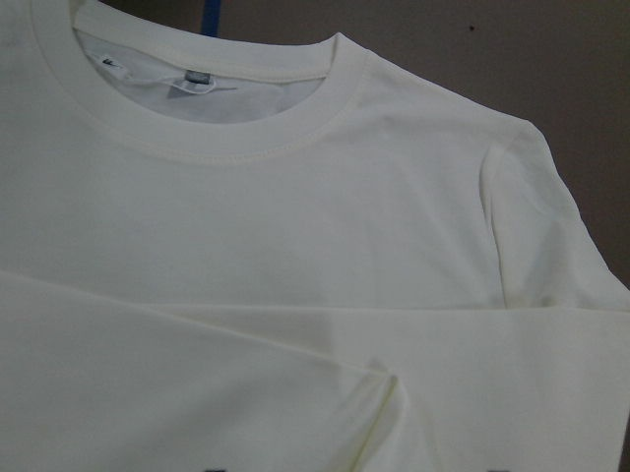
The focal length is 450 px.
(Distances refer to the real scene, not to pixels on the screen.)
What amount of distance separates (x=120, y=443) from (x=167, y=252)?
89mm

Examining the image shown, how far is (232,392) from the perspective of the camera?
0.214m

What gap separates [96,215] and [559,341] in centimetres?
26.3

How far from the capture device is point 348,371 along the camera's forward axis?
23.0cm

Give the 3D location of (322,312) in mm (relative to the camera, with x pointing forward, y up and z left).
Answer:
(238, -41, -3)

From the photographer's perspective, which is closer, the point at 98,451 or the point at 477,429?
the point at 98,451

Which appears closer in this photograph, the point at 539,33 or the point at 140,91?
the point at 140,91

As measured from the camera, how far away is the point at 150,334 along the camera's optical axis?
215 mm

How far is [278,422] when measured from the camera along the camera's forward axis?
21.4 cm

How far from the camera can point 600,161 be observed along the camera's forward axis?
31.9 centimetres

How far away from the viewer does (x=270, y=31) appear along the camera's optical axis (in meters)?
0.295

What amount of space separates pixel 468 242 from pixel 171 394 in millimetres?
183

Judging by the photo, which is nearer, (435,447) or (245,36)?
(435,447)

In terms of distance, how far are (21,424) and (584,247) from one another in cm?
31.9

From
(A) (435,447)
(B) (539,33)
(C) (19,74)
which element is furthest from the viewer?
(B) (539,33)

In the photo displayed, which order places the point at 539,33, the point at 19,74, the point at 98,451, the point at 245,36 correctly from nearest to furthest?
1. the point at 98,451
2. the point at 19,74
3. the point at 245,36
4. the point at 539,33

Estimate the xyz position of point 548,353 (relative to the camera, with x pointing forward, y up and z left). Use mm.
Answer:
(258, -68, -132)

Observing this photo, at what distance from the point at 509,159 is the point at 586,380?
14.2 centimetres

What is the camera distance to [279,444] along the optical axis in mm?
210

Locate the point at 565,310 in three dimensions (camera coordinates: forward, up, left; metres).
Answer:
(0.271, -0.045, -0.148)

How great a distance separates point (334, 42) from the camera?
0.994 ft

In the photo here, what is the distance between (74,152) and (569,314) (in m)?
0.293

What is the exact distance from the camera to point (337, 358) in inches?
9.10
